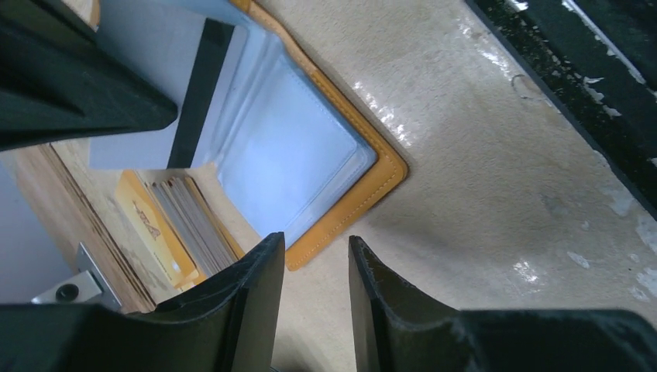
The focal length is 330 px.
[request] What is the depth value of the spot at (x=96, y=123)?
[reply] 129 millimeters.
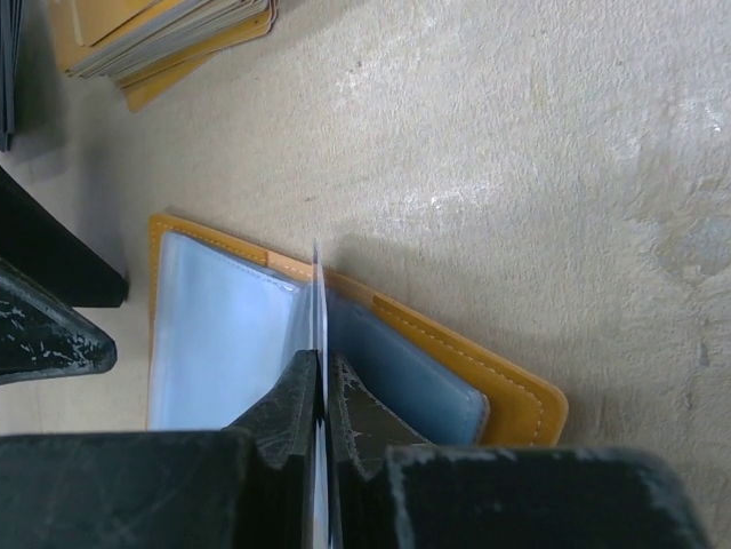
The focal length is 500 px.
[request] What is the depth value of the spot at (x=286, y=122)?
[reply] 156 millimeters.
